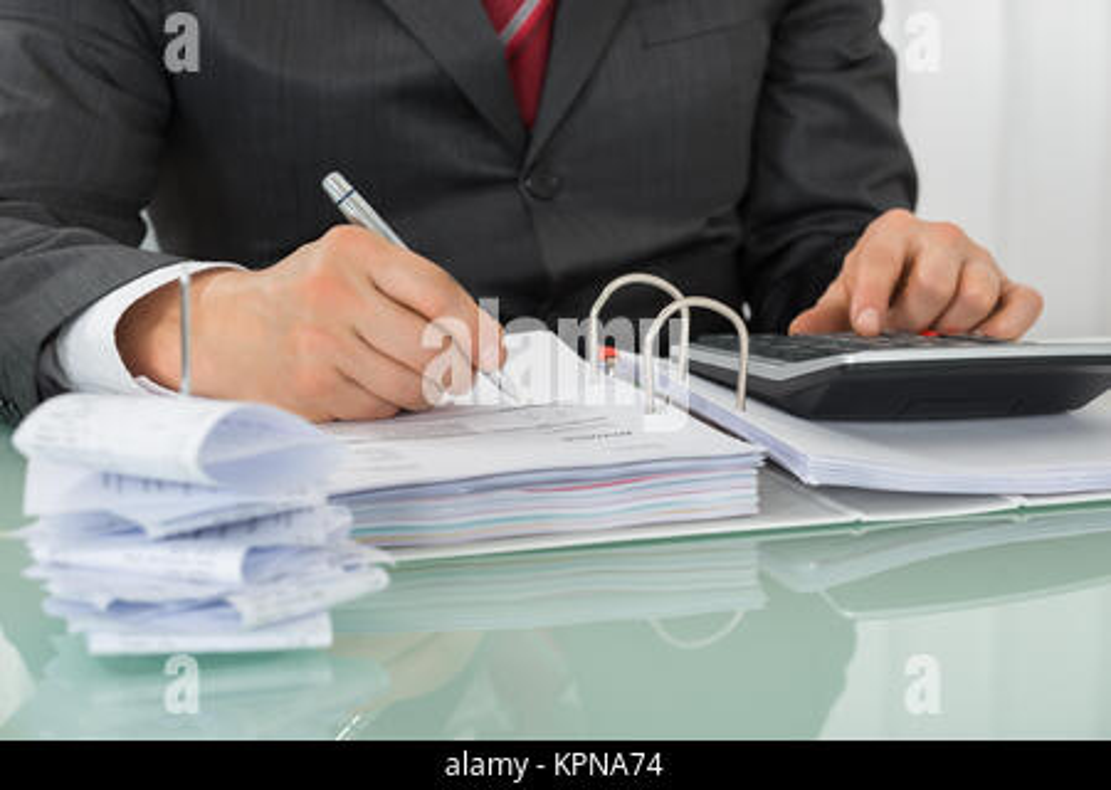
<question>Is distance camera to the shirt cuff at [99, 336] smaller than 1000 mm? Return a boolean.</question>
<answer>True</answer>
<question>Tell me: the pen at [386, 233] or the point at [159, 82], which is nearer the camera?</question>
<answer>The pen at [386, 233]</answer>
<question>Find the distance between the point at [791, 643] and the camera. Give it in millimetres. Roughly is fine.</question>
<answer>508 mm</answer>
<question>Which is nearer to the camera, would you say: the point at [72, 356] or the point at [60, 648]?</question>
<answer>The point at [60, 648]</answer>
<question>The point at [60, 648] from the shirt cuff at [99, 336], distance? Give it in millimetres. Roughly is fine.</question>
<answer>214 mm</answer>
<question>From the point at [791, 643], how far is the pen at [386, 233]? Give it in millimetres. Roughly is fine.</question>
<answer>292 mm</answer>
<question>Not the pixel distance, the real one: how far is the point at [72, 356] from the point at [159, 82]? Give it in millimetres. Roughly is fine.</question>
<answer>261 mm</answer>
